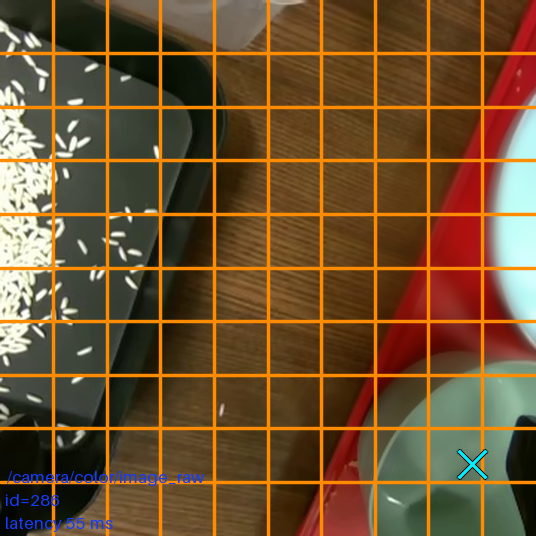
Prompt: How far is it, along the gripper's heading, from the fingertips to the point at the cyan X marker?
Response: about 4.6 inches

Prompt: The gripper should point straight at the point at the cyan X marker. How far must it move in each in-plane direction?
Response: 4.1 inches to the right, then 5.4 inches down

